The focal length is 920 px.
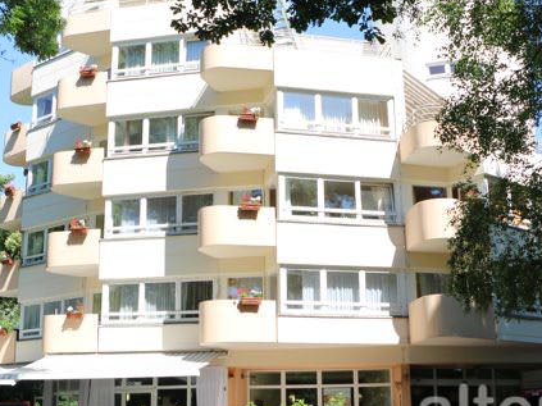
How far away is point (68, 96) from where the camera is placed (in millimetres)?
30458

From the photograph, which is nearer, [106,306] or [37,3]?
[37,3]

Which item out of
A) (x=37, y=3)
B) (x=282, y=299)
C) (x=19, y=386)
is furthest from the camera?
(x=19, y=386)

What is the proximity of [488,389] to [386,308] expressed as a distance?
184 inches

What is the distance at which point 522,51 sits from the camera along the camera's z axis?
18123 millimetres

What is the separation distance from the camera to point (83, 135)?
31712 millimetres

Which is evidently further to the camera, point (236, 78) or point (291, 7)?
point (236, 78)

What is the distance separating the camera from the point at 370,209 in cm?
2840

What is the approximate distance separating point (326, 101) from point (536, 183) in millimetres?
10153

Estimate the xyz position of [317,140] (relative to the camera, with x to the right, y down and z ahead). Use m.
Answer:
(1.39, -1.90, 27.95)

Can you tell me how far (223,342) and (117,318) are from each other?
164 inches

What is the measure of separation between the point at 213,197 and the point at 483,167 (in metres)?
8.34

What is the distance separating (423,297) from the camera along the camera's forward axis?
2639 cm

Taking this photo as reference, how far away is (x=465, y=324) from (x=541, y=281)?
653cm

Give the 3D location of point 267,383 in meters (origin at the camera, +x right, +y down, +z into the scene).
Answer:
(-0.12, 5.52, 28.27)

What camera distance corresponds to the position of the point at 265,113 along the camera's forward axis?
96.2 ft

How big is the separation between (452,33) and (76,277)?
53.8ft

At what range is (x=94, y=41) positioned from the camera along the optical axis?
31366 millimetres

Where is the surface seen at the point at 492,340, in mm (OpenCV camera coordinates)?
(6417, 3974, 27098)

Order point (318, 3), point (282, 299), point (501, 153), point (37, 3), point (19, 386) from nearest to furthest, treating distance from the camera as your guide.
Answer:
point (318, 3)
point (37, 3)
point (501, 153)
point (282, 299)
point (19, 386)

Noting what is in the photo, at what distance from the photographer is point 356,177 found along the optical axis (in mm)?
28066

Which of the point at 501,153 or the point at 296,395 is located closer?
the point at 501,153

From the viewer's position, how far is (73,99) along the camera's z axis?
30389mm
